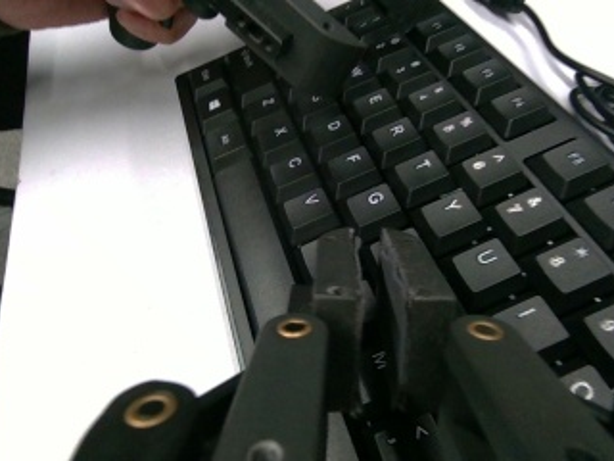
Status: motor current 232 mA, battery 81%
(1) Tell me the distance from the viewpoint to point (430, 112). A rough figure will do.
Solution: 0.15 meters
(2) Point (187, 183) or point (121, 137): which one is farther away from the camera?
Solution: point (121, 137)
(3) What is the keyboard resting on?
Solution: The keyboard is on a white surface.
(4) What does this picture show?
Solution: A black gripper is held over a black computer keyboard on a white surface, with part of a hand and another black device at the top.
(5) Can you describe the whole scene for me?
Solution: A black keyboard with white lettering lies at an angle on a white surface, and a dark gripper reaches over it from the bottom of the view. At the top left, part of a hand is visible beside another black device that extends over the keys. A black cable is bunched up near the upper right edge.
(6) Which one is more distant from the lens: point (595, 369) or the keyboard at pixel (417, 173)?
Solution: the keyboard at pixel (417, 173)
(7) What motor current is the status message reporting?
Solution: 232 mA
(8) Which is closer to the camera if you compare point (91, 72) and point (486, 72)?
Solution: point (486, 72)
